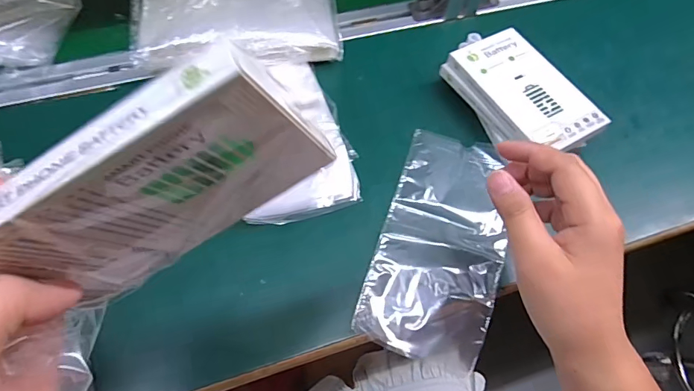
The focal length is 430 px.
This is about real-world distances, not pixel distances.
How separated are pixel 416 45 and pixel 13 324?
421 millimetres

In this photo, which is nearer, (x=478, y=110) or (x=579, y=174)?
(x=579, y=174)

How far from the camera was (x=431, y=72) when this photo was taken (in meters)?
0.437

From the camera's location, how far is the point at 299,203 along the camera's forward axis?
14.15 inches

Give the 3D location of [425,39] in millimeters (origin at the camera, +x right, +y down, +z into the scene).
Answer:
(86, -169, 470)

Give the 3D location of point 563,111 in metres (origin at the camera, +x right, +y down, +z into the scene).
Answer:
(0.189, -0.073, 0.372)

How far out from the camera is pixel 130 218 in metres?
0.151

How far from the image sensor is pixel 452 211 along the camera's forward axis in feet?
1.199

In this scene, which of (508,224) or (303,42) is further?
(303,42)

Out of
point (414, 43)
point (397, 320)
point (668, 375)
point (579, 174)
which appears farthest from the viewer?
point (668, 375)

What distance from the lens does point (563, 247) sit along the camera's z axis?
23.8 centimetres

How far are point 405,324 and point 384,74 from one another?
250 millimetres

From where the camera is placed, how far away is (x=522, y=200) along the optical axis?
0.252m

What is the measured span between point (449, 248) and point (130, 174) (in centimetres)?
26.9

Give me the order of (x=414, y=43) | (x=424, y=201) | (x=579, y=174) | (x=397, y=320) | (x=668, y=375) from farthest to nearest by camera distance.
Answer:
(x=668, y=375), (x=414, y=43), (x=424, y=201), (x=397, y=320), (x=579, y=174)

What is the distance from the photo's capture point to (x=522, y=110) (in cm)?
37.3

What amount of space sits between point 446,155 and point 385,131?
6.2 centimetres

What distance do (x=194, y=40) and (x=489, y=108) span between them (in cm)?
27.5

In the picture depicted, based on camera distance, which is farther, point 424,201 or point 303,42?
point 303,42

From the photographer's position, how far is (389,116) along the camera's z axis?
421 millimetres

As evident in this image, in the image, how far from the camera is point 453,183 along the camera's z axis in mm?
379

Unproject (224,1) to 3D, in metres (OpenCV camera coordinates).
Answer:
(-0.118, -0.188, 0.426)

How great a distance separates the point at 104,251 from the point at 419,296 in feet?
0.780
